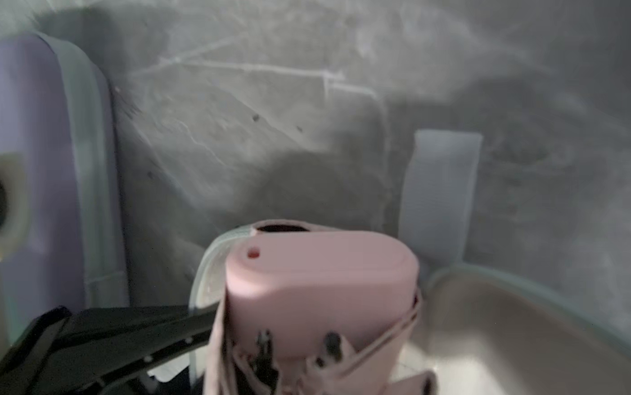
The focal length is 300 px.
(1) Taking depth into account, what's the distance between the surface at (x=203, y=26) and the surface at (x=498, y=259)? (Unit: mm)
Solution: Looks like 162 millimetres.
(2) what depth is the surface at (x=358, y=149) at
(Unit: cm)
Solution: Estimated at 13.4 centimetres.
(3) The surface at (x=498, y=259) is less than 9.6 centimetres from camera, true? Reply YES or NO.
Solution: NO
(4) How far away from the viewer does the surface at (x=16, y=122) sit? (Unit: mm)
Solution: Estimated at 136 millimetres.
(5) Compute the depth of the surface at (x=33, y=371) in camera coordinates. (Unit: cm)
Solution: It's 9.1 centimetres away.
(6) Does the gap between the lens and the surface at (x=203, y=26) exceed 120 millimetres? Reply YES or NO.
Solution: YES
